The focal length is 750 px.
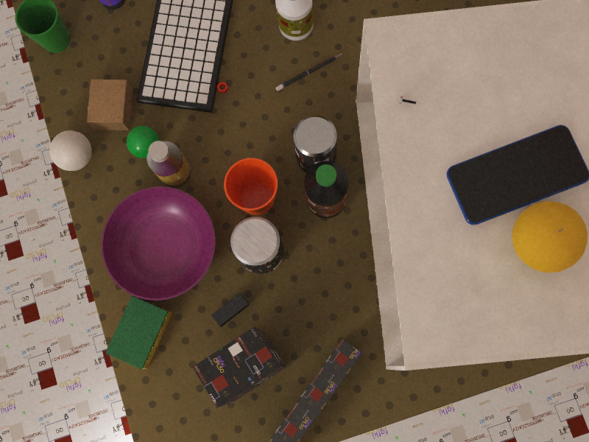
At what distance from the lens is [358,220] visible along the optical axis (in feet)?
4.039

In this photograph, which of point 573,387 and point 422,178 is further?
point 573,387

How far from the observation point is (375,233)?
48.05 inches

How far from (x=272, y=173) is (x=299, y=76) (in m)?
0.211

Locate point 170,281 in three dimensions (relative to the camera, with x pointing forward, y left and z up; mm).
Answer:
(1216, 201, -97)

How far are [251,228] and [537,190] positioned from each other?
42.1 centimetres

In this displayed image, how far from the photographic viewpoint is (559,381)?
77.76 inches

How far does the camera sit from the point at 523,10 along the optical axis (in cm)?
96.2

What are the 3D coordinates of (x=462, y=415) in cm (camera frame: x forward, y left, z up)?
(197.1, -44.1, -50.9)

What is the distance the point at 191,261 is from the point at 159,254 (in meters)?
0.056

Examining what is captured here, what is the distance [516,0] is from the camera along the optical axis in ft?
4.236

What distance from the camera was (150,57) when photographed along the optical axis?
1.284 metres

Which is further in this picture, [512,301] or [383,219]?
[383,219]

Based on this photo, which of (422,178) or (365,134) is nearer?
(422,178)

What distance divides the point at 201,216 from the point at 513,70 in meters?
0.534

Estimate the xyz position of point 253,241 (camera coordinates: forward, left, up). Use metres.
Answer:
(1.121, 0.061, -0.030)

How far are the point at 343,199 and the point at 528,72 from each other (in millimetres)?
338

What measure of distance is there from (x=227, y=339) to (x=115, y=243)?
238 millimetres

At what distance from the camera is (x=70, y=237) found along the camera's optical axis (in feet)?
6.921

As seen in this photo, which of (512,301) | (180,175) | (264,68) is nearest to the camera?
(512,301)

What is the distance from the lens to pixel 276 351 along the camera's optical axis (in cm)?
118.7

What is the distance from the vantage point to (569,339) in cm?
88.2

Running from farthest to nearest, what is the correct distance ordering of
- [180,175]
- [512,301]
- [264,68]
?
[264,68] > [180,175] > [512,301]
